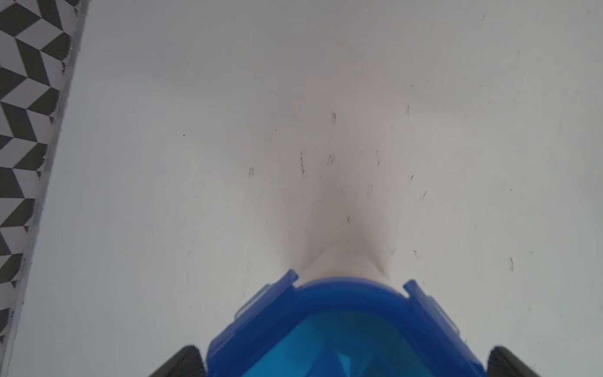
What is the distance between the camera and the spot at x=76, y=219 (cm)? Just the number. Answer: 27.3
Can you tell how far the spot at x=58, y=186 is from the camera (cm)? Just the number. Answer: 27.8
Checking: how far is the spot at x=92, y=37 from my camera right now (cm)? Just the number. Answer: 28.2
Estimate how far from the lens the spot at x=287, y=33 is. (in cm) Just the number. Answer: 25.0
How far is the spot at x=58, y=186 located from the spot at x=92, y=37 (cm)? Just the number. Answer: 12.8
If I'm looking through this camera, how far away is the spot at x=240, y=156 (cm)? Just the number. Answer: 25.1
